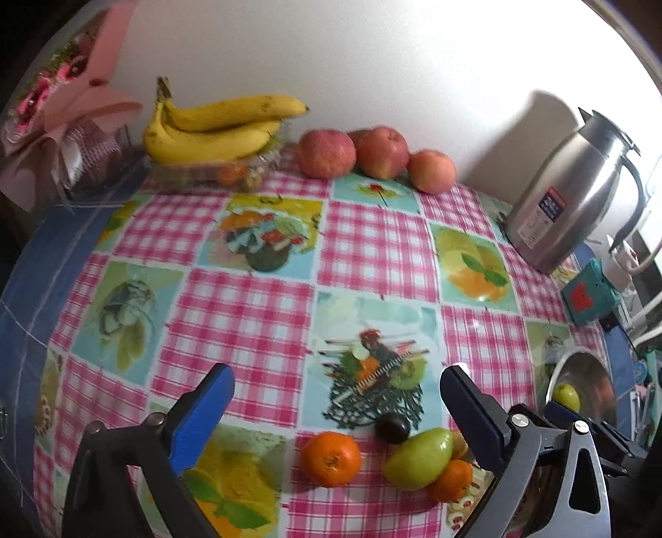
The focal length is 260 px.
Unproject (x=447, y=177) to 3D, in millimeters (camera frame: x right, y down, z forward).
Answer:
(157, -161, 309)

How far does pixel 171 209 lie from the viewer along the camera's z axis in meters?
0.255

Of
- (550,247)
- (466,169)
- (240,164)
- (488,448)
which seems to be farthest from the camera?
(466,169)

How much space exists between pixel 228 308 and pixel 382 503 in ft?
0.673

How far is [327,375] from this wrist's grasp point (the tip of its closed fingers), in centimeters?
6.9

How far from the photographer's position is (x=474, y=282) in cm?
26.2

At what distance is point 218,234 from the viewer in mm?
243

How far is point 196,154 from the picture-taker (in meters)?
0.230

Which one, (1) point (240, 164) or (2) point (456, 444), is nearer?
(2) point (456, 444)

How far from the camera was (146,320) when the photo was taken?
0.185 meters

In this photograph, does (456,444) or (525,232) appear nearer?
(456,444)

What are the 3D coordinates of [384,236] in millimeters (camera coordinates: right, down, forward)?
(54, -60, 272)

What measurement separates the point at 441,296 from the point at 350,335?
0.106 metres

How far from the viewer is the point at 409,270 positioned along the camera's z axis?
0.833 feet

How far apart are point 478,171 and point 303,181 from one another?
0.998 ft

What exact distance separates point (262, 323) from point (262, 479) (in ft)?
0.416

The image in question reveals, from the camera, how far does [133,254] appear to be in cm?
21.6

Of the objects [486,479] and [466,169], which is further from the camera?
[466,169]

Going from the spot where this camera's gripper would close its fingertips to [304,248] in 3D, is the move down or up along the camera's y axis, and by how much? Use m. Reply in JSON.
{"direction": "up", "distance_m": 0.078}

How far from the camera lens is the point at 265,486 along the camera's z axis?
0.138 m

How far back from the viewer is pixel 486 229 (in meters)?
0.327

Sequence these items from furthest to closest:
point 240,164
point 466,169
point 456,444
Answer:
1. point 466,169
2. point 240,164
3. point 456,444

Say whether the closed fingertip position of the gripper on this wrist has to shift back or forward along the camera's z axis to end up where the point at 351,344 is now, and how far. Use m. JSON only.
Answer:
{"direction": "forward", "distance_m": 0.077}

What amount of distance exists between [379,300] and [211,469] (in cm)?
20.4

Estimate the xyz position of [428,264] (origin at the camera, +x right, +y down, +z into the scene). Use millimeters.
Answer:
(101, -29, 263)

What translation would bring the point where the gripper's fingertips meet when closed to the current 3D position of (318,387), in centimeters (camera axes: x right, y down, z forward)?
(-1.3, 3.9, 5.5)

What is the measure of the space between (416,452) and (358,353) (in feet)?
0.305
